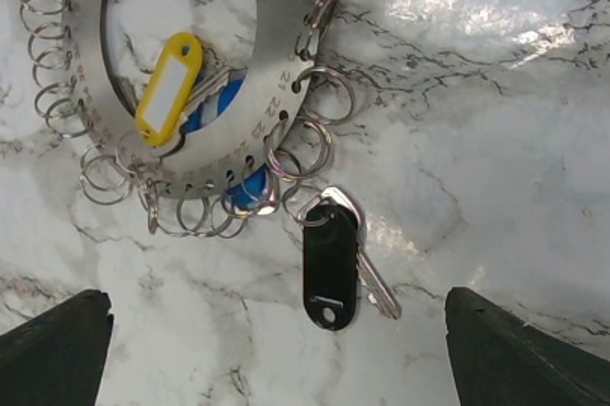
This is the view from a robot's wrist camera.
If a scanner swept across the photo starting from its left edge, which would it reach first, the yellow key at pixel (181, 58) or the silver key at pixel (382, 296)?
the yellow key
Were the yellow key at pixel (181, 58) swapped with the silver key at pixel (382, 296), would the yellow key at pixel (181, 58) move toward the right side of the frame?
yes
